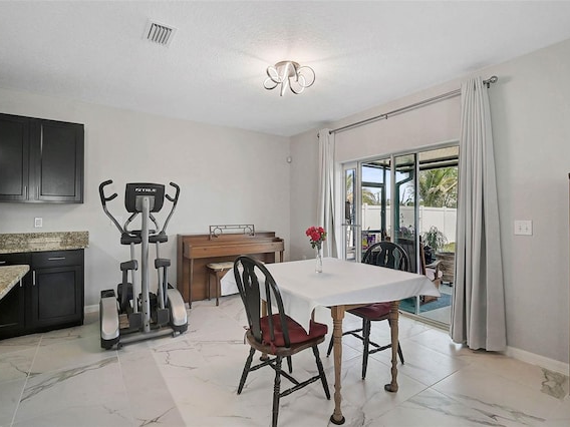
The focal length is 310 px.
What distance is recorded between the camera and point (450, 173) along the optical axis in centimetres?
336

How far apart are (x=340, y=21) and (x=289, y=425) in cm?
272

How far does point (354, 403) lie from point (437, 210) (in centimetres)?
234

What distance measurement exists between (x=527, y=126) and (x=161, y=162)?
13.9 ft

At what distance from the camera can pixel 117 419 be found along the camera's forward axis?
191 centimetres

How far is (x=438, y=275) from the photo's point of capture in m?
3.70

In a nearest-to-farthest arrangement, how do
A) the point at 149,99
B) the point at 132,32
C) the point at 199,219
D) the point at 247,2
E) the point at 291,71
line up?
the point at 247,2, the point at 132,32, the point at 291,71, the point at 149,99, the point at 199,219

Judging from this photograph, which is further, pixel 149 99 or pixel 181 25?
pixel 149 99

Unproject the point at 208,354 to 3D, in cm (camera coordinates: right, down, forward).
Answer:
(-69, 127, 277)

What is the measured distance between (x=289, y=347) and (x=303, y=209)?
3.53 meters

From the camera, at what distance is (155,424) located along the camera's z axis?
1.86 metres

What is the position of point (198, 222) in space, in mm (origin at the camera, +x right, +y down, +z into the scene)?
(-1322, 130, 4704)

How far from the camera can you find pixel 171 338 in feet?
10.3

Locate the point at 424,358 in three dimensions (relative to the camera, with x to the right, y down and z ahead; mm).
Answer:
(1226, 1268, 2656)

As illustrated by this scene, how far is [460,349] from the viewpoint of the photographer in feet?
9.25

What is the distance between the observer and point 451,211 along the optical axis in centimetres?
338

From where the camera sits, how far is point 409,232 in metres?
3.70

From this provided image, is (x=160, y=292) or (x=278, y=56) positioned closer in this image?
(x=278, y=56)

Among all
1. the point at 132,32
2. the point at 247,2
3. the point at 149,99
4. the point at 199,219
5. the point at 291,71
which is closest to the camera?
the point at 247,2

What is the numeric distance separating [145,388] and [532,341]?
3.13 m

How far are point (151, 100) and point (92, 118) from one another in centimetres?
82

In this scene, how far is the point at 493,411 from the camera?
6.37ft

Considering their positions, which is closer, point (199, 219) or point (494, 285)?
point (494, 285)
